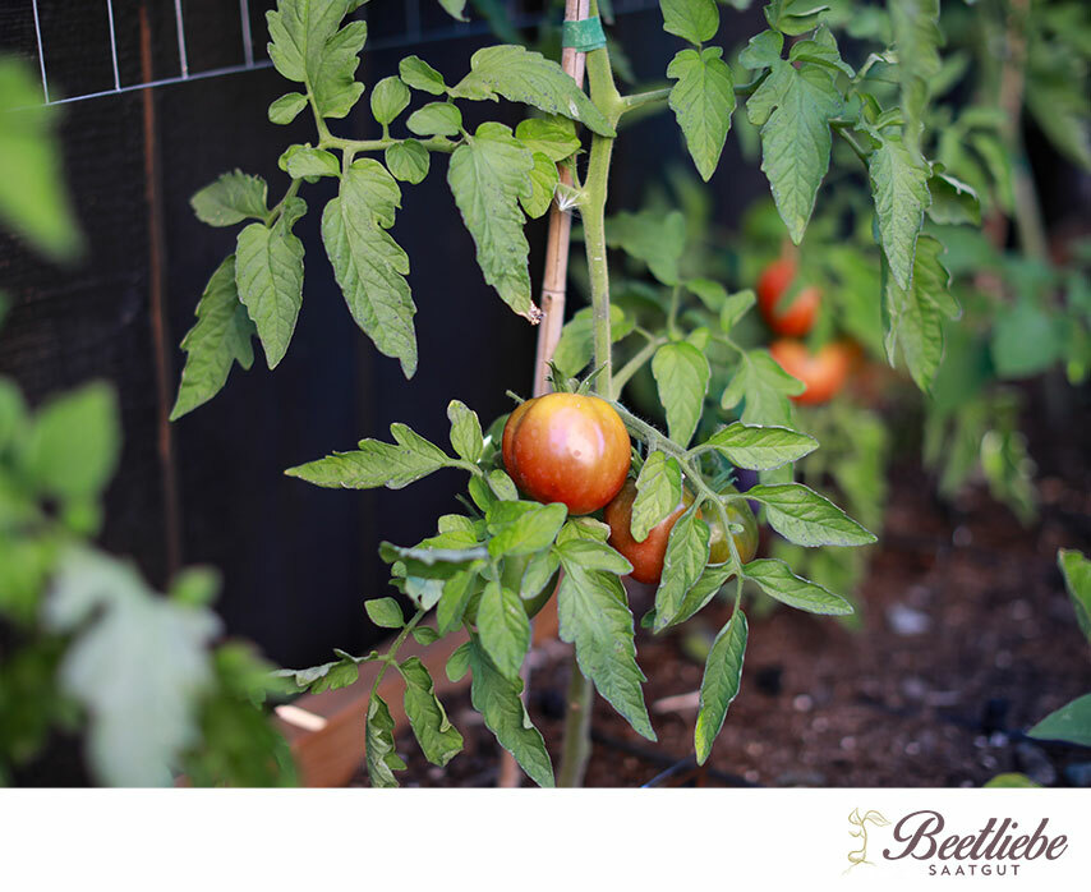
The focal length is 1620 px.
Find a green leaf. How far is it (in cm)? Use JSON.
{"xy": [129, 666], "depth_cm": 51.7}
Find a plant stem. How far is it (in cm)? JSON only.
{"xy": [603, 364], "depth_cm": 79.8}
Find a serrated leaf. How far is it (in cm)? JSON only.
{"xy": [371, 258], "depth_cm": 71.1}
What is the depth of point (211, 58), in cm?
95.2
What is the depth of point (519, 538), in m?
0.708
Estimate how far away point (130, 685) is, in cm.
51.7
